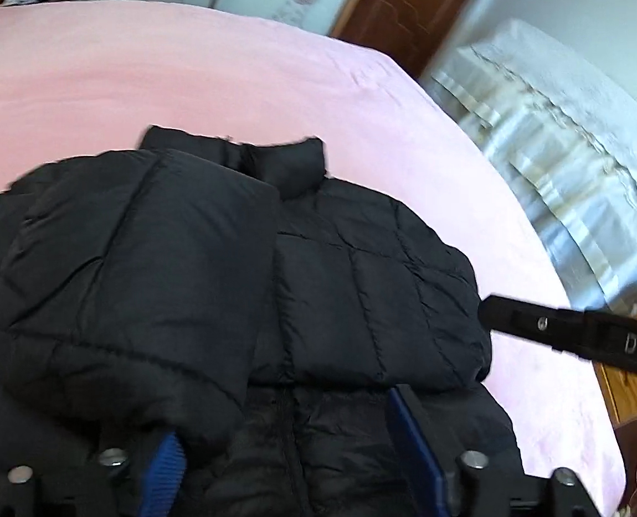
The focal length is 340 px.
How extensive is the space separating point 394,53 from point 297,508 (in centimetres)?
294.4

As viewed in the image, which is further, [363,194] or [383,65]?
[383,65]

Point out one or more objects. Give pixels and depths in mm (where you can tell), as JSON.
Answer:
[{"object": "black jacket", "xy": [375, 283], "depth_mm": 307}, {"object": "sleeve", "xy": [137, 293]}]

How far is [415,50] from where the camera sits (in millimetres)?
2345

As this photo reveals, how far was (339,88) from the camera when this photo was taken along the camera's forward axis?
732 mm

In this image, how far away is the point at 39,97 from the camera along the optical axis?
0.342 m

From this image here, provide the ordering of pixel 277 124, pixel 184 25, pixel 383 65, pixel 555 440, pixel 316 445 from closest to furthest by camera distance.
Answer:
pixel 316 445
pixel 555 440
pixel 277 124
pixel 184 25
pixel 383 65

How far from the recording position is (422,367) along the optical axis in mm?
257

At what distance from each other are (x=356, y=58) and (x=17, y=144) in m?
1.067

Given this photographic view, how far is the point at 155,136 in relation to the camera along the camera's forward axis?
303 mm

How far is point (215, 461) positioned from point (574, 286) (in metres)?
1.265

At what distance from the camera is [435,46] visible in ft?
7.562

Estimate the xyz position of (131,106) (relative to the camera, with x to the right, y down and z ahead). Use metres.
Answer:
(-0.252, -0.224, 0.394)

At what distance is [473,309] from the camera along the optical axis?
34.3 cm

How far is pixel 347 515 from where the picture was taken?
0.499 ft

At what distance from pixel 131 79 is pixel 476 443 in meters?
0.655

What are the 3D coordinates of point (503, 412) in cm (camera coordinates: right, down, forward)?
(18.1, 13.9, 26.7)

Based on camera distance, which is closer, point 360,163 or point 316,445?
point 316,445
